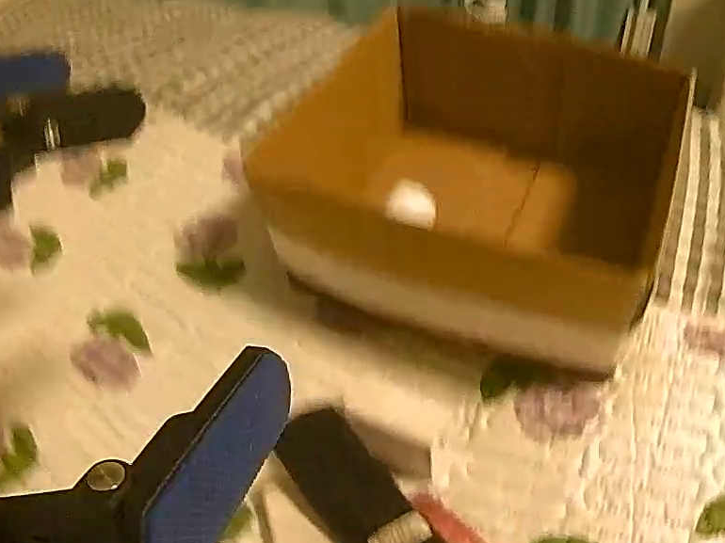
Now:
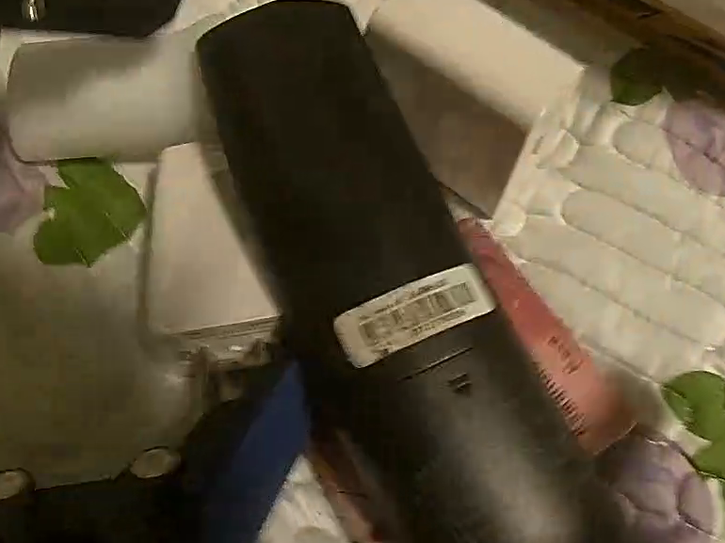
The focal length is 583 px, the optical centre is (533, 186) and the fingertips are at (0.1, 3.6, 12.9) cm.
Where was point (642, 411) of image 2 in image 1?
out of view
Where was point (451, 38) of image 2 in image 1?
[387, 409]
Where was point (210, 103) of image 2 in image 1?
[285, 468]
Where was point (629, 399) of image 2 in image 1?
out of view
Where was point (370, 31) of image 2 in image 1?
[348, 412]
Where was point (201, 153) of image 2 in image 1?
[283, 487]
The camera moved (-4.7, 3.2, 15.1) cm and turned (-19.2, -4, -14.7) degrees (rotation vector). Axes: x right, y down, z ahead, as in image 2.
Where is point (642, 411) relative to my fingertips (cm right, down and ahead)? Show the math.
In image 1: out of view, so can't triangulate
Estimated depth ~ 12.8 cm
Right of the camera ~ 2.6 cm
Down from the camera ~ 5.3 cm
Offset = (right, down, depth) - fingertips = (2.6, 5.3, 12.8) - (0.1, 3.6, 12.9) = (2.5, 1.7, -0.1) cm
Is that point where the fingertips would close? maybe
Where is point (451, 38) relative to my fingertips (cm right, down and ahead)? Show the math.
In image 1: (387, 409)
Lens distortion: too large to triangulate
Estimated depth ~ 13.0 cm
Right of the camera = (x - centre x) * depth / focal length = (451 - 533) * 13.0 / 583 = -1.8 cm
Down from the camera = (y - centre y) * depth / focal length = (38 - 186) * 13.0 / 583 = -3.3 cm
Offset = (right, down, depth) - fingertips = (-1.8, -3.3, 13.0) - (0.1, 3.6, 12.9) = (-1.9, -6.9, 0.1) cm
Is that point where the fingertips would close? no
